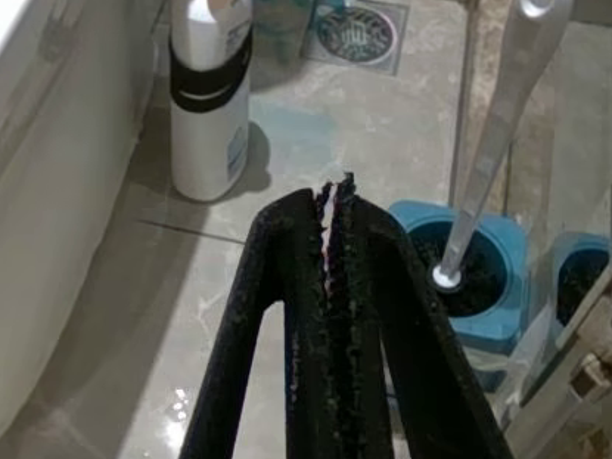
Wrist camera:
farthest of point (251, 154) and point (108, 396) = point (251, 154)
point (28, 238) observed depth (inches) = 26.9
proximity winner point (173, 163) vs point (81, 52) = point (81, 52)
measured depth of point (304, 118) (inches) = 36.8
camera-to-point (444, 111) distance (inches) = 38.1
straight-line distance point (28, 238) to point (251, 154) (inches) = 10.8
